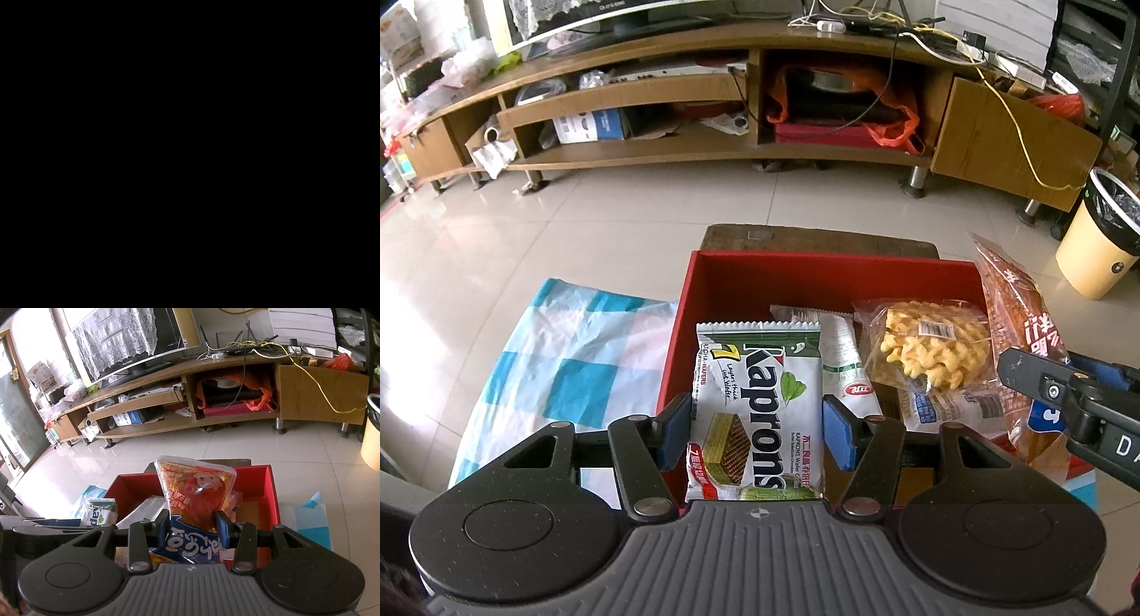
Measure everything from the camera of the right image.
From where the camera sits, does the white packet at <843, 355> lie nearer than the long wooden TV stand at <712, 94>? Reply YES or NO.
YES
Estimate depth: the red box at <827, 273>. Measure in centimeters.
26.5 centimeters
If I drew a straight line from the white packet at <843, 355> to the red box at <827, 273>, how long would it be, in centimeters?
7.0 centimeters
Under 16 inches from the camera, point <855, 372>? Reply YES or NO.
YES
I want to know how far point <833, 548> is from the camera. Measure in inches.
1.9 inches
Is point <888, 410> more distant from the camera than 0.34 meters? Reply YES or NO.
NO
